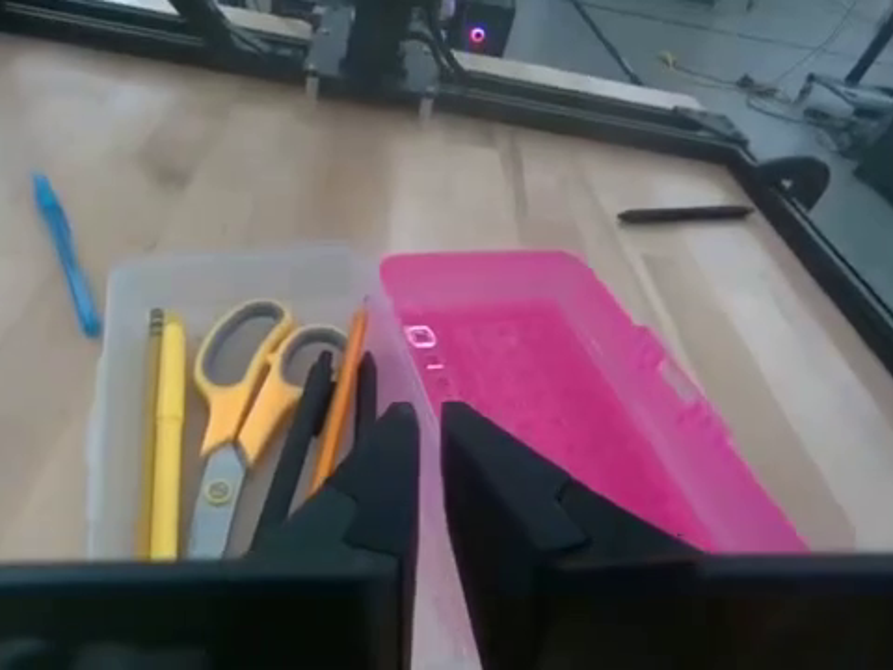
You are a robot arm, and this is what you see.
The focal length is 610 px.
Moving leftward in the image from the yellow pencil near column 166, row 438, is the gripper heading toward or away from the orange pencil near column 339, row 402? Away from
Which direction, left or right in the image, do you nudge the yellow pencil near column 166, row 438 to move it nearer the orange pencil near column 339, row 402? Right
